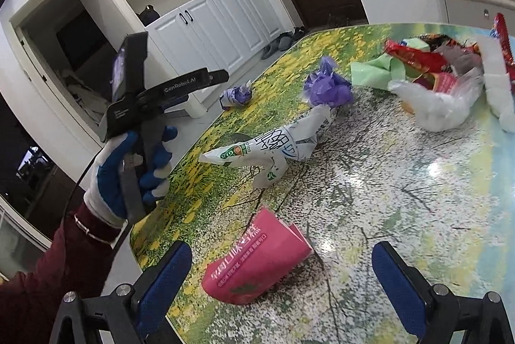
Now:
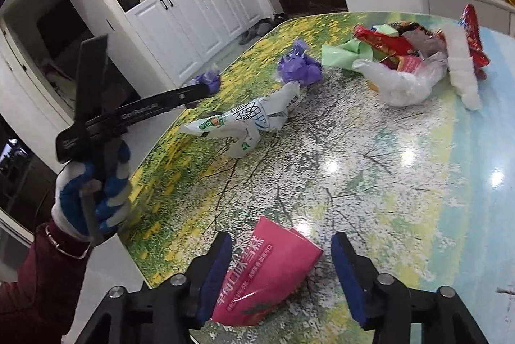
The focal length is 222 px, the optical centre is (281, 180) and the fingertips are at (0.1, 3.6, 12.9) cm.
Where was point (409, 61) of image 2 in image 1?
[444, 79]
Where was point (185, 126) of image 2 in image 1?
[205, 154]
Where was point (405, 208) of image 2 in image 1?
[445, 250]
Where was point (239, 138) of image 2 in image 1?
[265, 167]
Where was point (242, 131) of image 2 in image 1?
[267, 159]
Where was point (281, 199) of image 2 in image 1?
[311, 238]
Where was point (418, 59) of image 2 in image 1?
[452, 76]
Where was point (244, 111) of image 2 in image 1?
[270, 140]
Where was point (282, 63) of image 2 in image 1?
[308, 82]
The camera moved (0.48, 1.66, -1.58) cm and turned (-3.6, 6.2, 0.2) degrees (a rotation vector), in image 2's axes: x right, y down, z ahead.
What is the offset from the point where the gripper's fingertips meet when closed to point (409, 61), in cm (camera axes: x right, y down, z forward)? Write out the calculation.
Match in image 1: (444, 79)
Lens distortion: too large to triangulate
Depth: about 17.1 cm
Right of the camera: about 12.7 cm
Down from the camera: about -11.9 cm
Offset = (right, down, depth) - fingertips = (12.7, -11.9, 17.1) - (0.1, 3.6, 12.9) = (12.6, -15.5, 4.2) cm
Would closing now pinch that exact spot? no
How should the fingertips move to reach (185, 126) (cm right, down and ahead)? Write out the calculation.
Match in image 1: (205, 154)
Lens distortion: too large to triangulate
Depth: about 17.6 cm
Right of the camera: about -8.4 cm
Down from the camera: about -4.7 cm
Offset = (right, down, depth) - fingertips = (-8.4, -4.7, 17.6) - (0.1, 3.6, 12.9) = (-8.5, -8.3, 4.7) cm
Would closing now pinch that exact spot? no
